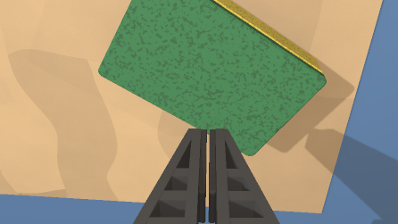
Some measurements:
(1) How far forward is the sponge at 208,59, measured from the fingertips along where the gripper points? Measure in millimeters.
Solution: Approx. 39mm
